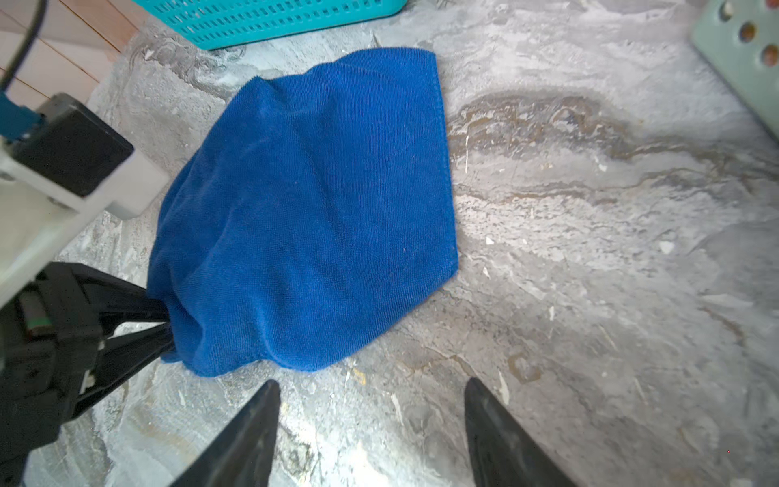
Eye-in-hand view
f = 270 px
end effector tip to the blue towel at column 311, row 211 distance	12 cm.
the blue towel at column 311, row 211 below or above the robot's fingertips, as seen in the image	Above.
